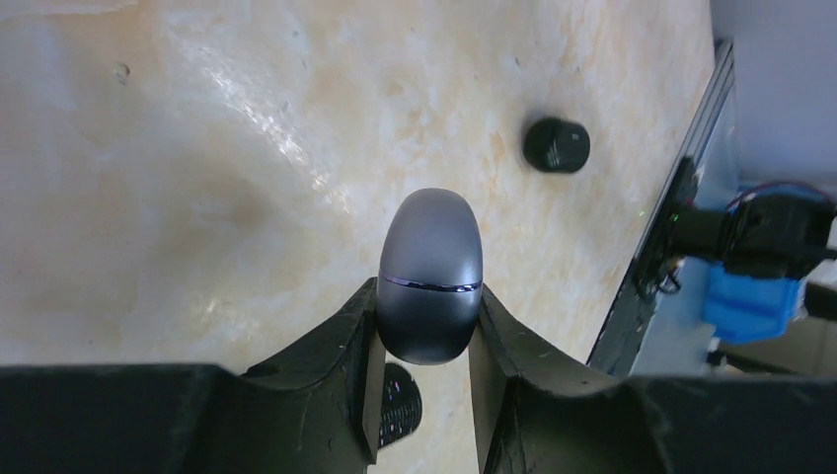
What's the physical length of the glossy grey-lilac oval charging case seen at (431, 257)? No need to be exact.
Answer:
5 centimeters.
